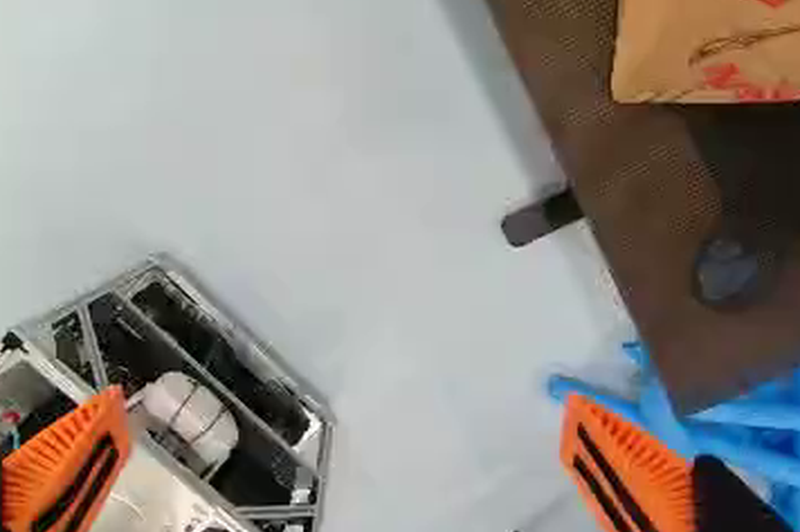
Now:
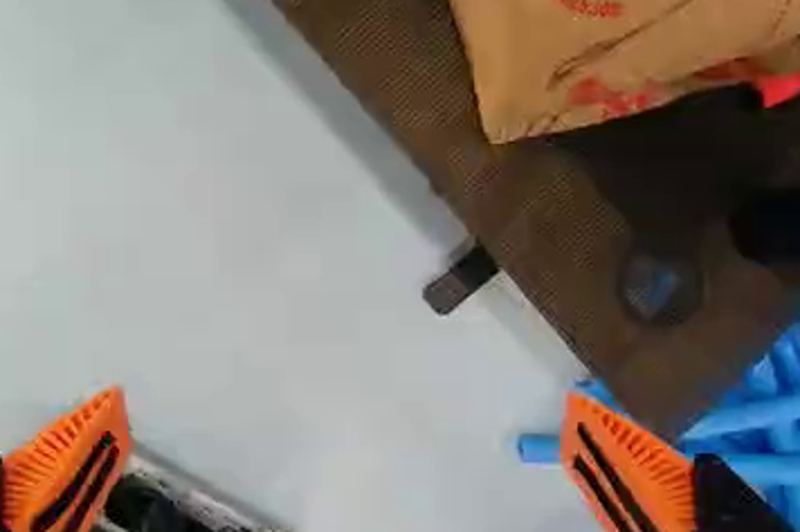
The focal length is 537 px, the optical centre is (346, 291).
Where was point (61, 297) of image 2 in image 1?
[170, 147]
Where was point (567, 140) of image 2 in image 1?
[691, 110]
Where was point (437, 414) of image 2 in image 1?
[482, 336]
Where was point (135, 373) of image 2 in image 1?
[221, 232]
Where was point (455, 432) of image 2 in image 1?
[494, 356]
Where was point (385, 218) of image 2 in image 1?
[485, 140]
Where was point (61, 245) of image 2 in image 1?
[178, 98]
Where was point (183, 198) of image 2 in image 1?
[296, 77]
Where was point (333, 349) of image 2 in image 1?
[402, 253]
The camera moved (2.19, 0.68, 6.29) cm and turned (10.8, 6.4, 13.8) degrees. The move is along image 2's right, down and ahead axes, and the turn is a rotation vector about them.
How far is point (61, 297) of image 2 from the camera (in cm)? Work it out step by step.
Same point in image 1: (170, 147)
Lens distortion: small
With the camera's turn undone = (170, 147) rotated by (-10.8, -6.4, -13.8) degrees = (88, 300)
Disparity in x = 88 - 61 = 27 px
Pixels from centre = 88 - 346 = -258 px
Depth = (focal length * move right - pixels from centre * move ahead) / disparity = (537 * 2.19 - (-258) * 6.29) / 27 = (1176.03 - (-1622.82)) / 27 = 2798.85 / 27 = 103.7 cm
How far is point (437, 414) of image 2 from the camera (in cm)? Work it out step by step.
Same point in image 1: (482, 336)
Lens distortion: small
With the camera's turn undone = (482, 336) rotated by (-10.8, -6.4, -13.8) degrees = (442, 410)
Disparity in x = 442 - 437 = 5 px, too small to triangulate
Depth by eye ~ 115.9 cm
